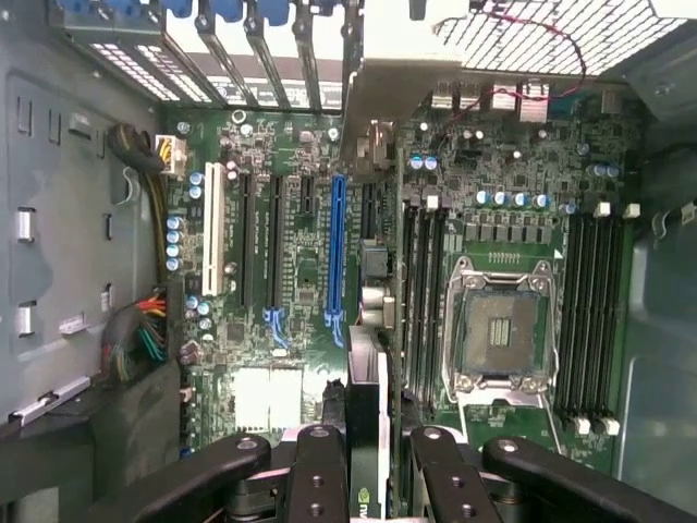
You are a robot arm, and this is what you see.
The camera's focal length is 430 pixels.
If the robot picked up the gpu, would it need to carry it left or right to reach the motherboard at x=523, y=141? Right.
To be at the motherboard at x=523, y=141, must the gpu go farther from the camera or closer to it? Farther.
To get to the gpu, must the processor socket move right or left in the picture? Left.
The gpu stays put while the processor socket is moved to it. Is that move closer to the camera or farther from the camera? Closer.
Is a gripper opening of 1.3 in wide enough to fit around the processor socket? (yes/no) No.
which way does the motherboard at x=523, y=141 move in the image to get to the processor socket, up or down? Down.
If the gpu were slid to the motherboard at x=523, y=141, which way would it move in the image, down or up? Up.
